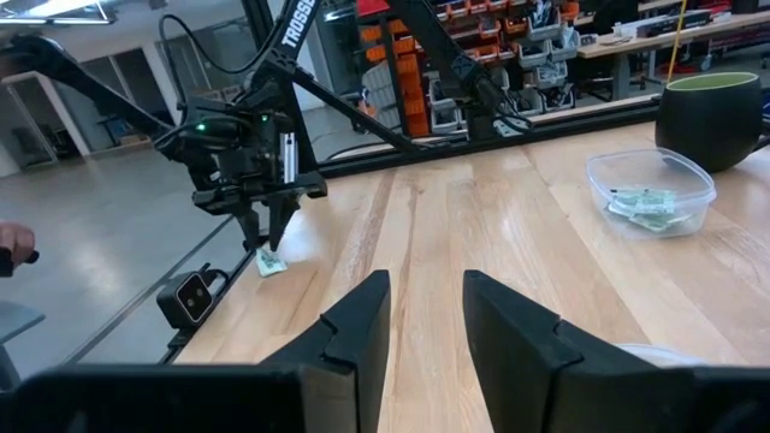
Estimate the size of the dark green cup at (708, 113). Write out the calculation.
True size: about 11.9 cm
Edges: (707, 75), (711, 171)
Apparent size = sqrt((711 - 707)^2 + (171 - 75)^2) = 96 px
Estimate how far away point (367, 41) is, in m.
2.336
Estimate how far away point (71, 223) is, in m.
3.882
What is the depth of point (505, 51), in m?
1.981
